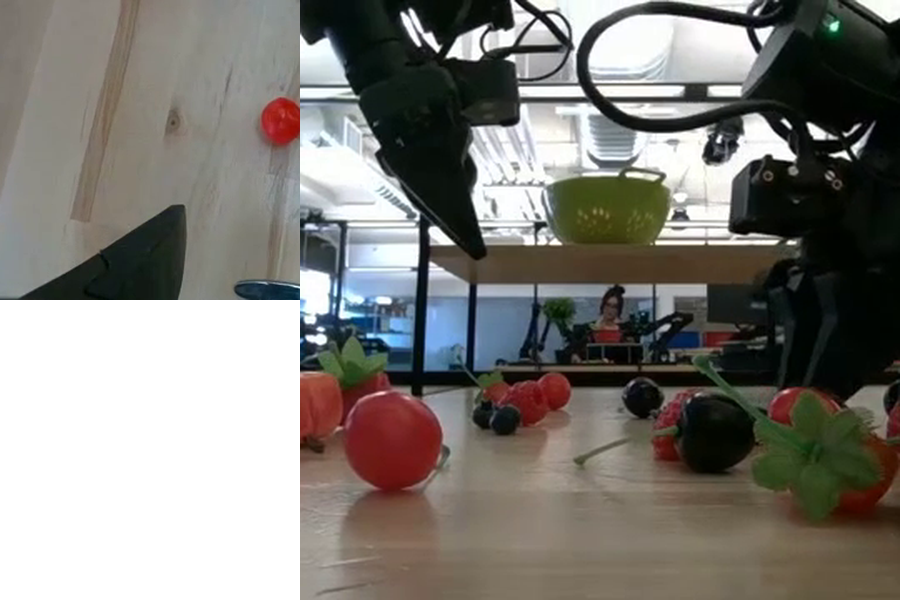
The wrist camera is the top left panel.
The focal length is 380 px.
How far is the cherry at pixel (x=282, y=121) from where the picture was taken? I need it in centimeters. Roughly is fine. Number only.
20

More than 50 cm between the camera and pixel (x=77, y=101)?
No.

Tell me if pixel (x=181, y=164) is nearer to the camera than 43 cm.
Yes.

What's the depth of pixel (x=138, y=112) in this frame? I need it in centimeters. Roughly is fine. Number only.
23

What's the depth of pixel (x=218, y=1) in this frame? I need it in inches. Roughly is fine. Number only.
9

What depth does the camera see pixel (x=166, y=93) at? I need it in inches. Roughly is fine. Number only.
9

